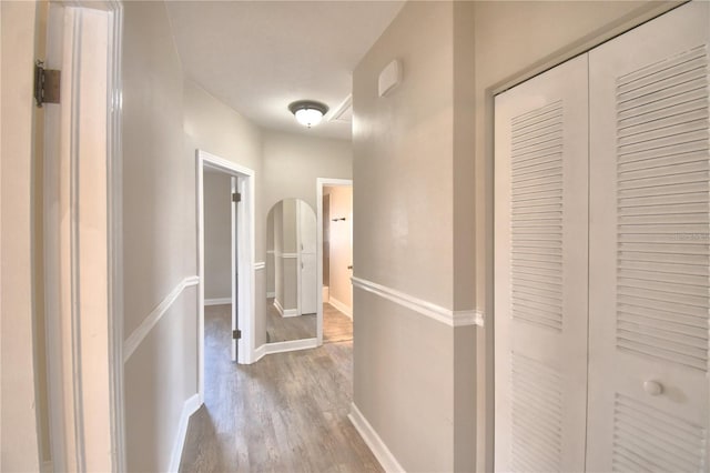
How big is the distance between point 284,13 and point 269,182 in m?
2.21

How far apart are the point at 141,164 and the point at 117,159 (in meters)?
0.39

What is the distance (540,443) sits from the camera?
1.17m

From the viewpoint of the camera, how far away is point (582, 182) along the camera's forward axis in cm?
103

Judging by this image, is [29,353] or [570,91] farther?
[570,91]

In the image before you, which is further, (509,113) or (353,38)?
(353,38)

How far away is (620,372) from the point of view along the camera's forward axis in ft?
3.07

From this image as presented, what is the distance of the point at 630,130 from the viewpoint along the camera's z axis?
0.91 meters

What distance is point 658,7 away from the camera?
0.83 metres

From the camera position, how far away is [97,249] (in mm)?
785

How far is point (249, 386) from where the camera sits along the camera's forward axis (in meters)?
2.95

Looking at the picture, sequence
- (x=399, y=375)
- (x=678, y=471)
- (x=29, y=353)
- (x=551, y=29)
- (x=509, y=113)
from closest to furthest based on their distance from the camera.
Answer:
(x=29, y=353) < (x=678, y=471) < (x=551, y=29) < (x=509, y=113) < (x=399, y=375)

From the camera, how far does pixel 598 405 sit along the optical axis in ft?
3.26

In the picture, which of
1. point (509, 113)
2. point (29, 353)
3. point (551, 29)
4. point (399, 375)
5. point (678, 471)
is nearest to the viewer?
point (29, 353)

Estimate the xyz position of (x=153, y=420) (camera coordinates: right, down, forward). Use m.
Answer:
(-0.88, 0.80, 1.36)

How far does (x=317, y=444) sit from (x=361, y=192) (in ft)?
5.82

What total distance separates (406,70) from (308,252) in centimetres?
296

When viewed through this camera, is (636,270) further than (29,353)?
Yes

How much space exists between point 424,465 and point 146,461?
4.01 ft

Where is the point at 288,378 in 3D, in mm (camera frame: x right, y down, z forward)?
(-663, 1421, 3141)

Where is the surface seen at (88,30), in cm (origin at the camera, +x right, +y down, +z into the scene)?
(-68, -52, 79)

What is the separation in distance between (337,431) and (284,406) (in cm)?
56

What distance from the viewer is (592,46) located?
99cm
